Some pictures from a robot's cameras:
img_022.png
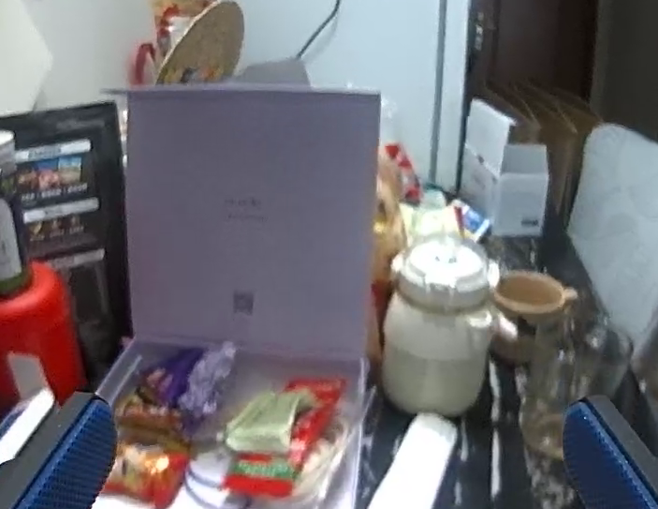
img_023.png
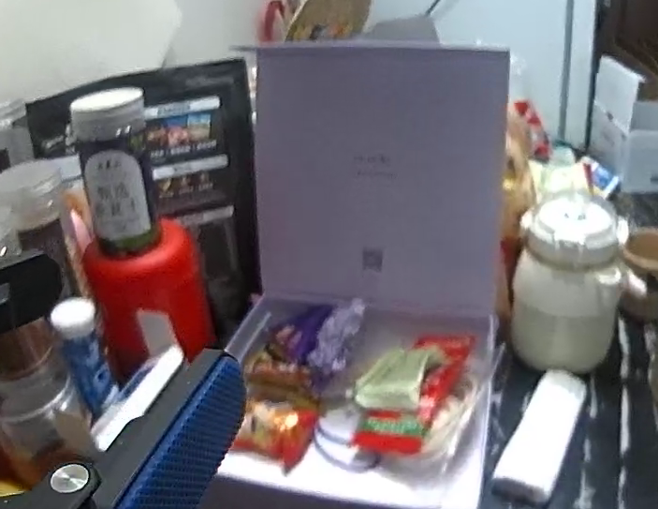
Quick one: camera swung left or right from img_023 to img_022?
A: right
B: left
A: right
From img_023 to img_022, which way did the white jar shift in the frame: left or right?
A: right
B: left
B: left
